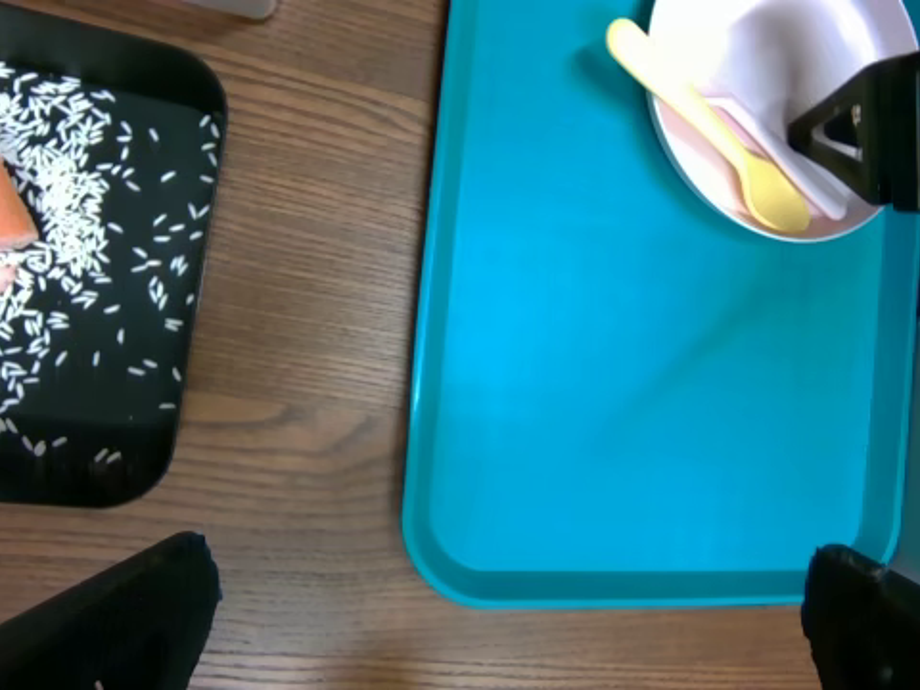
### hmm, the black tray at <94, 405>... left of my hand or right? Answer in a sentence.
To grasp the black tray at <94, 405>, the jaws have to slide left.

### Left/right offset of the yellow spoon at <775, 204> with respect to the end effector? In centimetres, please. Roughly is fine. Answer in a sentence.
To line the gripper up with the yellow spoon at <775, 204>, it needs to move 15 cm right.

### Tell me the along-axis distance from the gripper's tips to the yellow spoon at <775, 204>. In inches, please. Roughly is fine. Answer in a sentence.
The fingertips would draw level with the yellow spoon at <775, 204> after a forward move of 11 in.

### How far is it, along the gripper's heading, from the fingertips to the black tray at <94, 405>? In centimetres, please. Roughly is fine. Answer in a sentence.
The forward distance from the fingertips along the tool axis to the black tray at <94, 405> is 16 cm.

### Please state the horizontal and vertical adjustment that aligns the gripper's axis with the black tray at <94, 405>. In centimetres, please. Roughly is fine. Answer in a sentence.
To line the gripper up with the black tray at <94, 405> in its own frame, it should move 18 cm left and 7 cm down.

